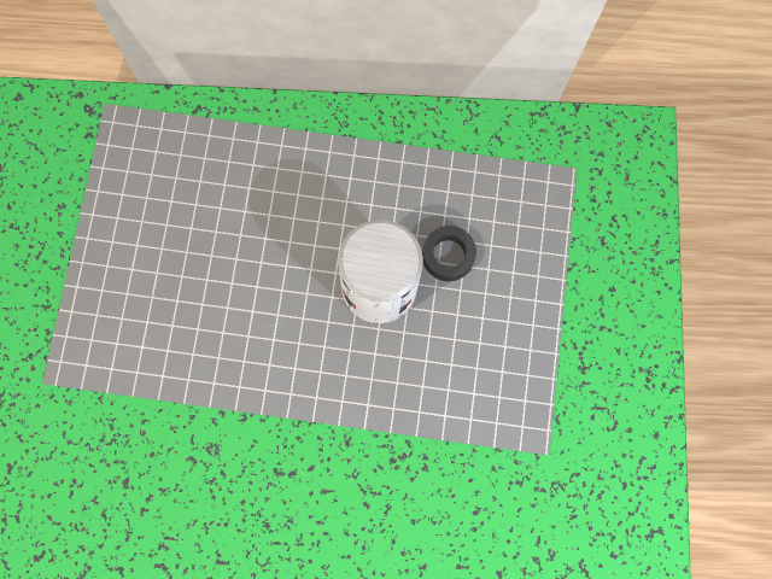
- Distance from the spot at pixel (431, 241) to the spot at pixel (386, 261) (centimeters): 11
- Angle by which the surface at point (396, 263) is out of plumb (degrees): 90
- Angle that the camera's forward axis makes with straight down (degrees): 13
